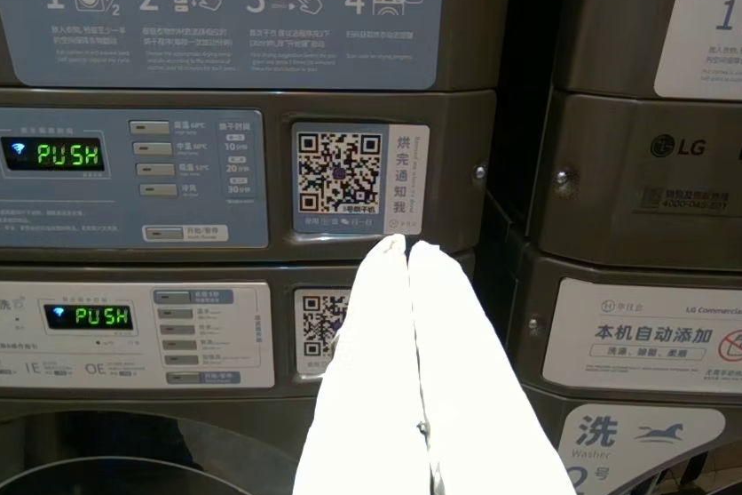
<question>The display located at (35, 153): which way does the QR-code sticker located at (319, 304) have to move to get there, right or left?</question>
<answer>left</answer>
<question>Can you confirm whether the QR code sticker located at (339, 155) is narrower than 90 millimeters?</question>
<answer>yes</answer>
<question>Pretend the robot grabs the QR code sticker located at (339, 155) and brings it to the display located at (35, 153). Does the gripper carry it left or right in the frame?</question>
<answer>left</answer>
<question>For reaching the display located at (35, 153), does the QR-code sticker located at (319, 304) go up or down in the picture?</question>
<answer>up</answer>
